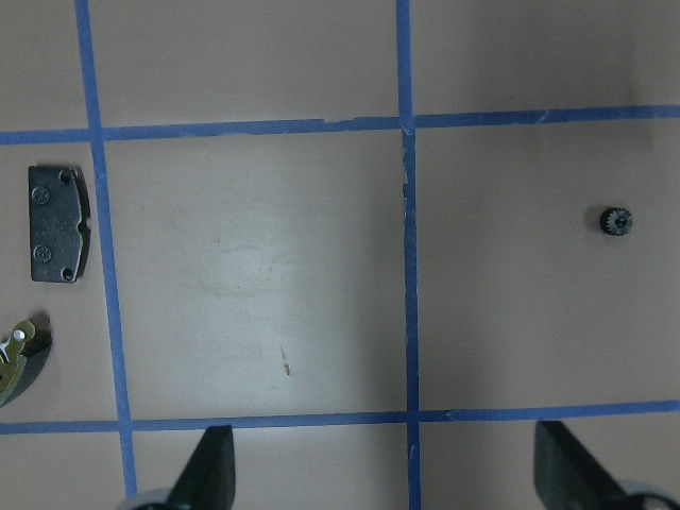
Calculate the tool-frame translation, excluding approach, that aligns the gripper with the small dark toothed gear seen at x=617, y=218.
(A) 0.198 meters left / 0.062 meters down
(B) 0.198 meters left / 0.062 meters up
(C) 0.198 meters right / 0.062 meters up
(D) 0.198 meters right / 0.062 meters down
C
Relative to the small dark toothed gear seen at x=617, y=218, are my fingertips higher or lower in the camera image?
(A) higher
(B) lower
B
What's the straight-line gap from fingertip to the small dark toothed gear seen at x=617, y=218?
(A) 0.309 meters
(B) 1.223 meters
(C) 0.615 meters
A
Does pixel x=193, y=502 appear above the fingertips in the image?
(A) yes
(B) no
B
